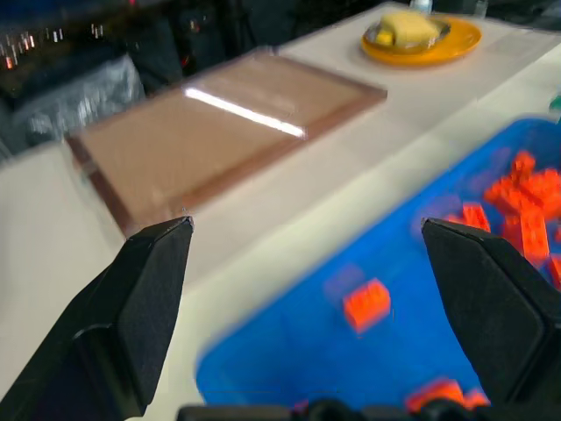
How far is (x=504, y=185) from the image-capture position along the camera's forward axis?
303 millimetres

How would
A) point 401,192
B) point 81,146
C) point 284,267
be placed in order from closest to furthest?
point 284,267 → point 401,192 → point 81,146

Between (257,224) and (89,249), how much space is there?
0.159 m

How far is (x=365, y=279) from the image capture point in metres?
0.252

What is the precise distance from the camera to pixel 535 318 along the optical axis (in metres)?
0.061

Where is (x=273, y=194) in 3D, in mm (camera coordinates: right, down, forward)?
(-8, -17, 344)

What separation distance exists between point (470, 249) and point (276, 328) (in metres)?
0.154

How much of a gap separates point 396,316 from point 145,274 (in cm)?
21.1

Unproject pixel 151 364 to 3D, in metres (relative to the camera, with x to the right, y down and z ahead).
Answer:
(-0.027, 0.032, 0.071)

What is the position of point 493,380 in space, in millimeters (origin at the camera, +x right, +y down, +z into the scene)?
(44, 35, 71)

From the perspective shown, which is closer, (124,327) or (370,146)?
(124,327)

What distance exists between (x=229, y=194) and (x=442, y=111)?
0.274 meters

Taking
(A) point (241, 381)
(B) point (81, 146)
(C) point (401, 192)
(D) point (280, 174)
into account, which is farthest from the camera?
(B) point (81, 146)

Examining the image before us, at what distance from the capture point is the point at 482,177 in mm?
301

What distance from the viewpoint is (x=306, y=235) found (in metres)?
0.299

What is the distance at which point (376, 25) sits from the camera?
1.903 ft

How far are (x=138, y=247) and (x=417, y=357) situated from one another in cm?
20.4

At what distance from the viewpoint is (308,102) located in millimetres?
444

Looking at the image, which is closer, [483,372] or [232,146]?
[483,372]

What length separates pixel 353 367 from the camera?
22.0 centimetres

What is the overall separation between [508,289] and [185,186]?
0.319 meters

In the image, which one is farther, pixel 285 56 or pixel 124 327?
pixel 285 56

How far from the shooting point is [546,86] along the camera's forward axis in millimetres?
434
